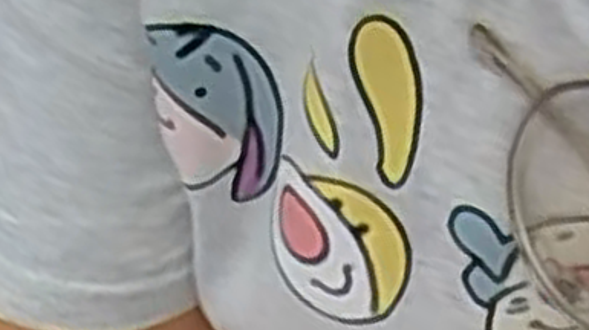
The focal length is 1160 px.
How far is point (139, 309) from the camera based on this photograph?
13.37 inches

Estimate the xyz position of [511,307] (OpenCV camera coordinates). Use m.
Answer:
(0.049, 0.033, 0.265)

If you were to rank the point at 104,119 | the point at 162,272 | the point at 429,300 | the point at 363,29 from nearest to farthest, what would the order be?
the point at 363,29
the point at 429,300
the point at 104,119
the point at 162,272

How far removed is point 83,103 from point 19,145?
27 mm

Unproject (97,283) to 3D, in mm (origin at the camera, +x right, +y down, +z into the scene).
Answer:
(-57, 34, 329)

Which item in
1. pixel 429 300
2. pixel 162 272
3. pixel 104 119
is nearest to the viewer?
pixel 429 300

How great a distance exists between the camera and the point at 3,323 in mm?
348

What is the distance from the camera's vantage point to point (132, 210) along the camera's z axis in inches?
12.65

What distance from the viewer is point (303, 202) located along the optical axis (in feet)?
0.893

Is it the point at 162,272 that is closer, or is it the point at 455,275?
the point at 455,275

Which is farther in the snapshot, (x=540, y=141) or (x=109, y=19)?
(x=109, y=19)

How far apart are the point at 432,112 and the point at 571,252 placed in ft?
0.140

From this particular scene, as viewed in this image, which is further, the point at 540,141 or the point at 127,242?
the point at 127,242

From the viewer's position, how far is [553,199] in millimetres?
249

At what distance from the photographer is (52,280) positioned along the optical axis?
329mm

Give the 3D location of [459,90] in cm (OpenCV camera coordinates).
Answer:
(3.4, -1.5, 24.5)

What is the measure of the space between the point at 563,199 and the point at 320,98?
56 millimetres

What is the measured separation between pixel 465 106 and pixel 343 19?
0.104ft

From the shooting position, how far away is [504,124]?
0.245m

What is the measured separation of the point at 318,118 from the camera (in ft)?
0.838

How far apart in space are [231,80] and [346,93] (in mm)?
42

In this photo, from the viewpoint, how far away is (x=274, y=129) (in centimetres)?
29.0

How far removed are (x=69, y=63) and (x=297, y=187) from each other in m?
0.072
